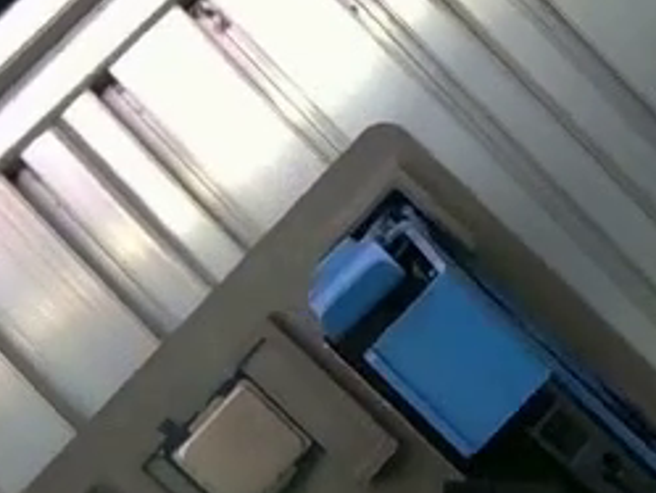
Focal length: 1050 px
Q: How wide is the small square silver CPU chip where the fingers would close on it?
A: ~3.2 cm
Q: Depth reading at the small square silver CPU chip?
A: ~32.1 cm
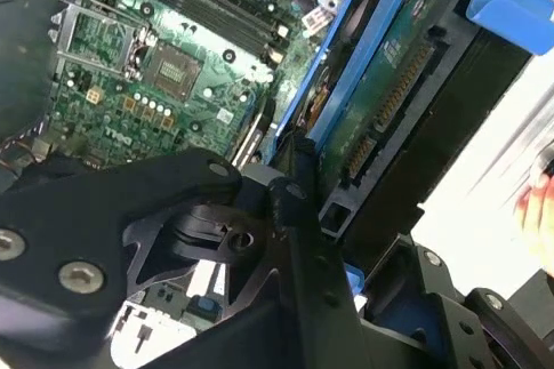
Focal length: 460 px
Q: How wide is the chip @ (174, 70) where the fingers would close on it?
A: ~4.1 cm
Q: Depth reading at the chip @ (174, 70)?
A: ~39.4 cm
